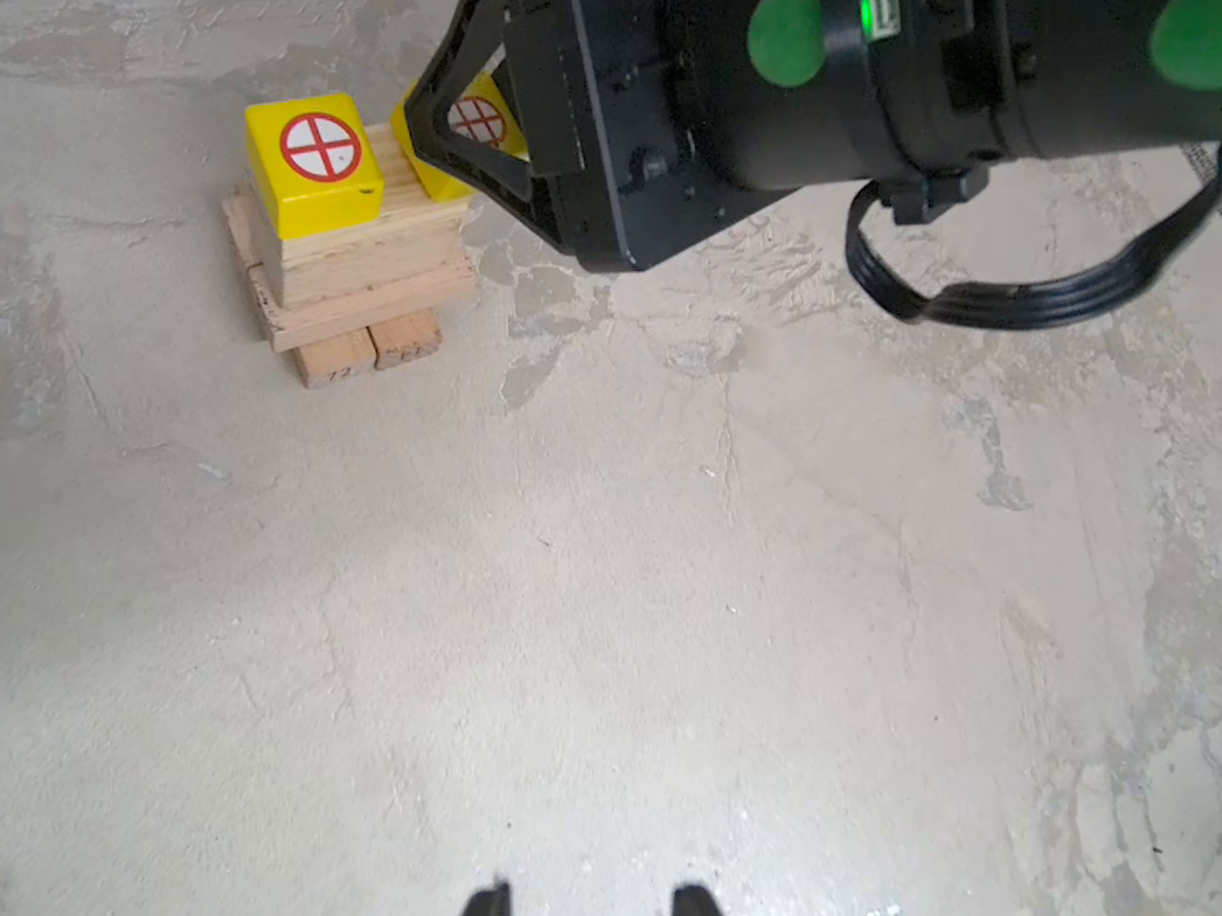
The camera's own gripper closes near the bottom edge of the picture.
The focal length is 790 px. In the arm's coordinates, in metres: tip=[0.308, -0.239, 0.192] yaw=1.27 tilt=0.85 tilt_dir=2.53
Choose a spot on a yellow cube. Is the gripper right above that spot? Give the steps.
Yellow cube: at (312, 162)
Where the gripper would land: (402, 759)
Offset right in the image ≈ -0.044 m
Offset up in the image ≈ 0.145 m
Image right, in the arm's axes = (cos(yaw), sin(yaw)) = (cos(1.27), sin(1.27)) = (0.296, 0.955)
Image up, in the arm's axes = (-sin(yaw), cos(yaw)) = (-0.955, 0.296)
Move = offset right × image right + offset up × image up = -0.044 × (0.296, 0.955) + 0.145 × (-0.955, 0.296) = (-0.151, 0.001) m
Target = tip + move = (0.308, -0.239) + (-0.151, 0.001) = (0.157, -0.238) m
Distance to move = √((-0.151)² + 0.001²) = 0.151 m
Lined up (within 0.02 m)? 0.151 ≥ 0.02, so no
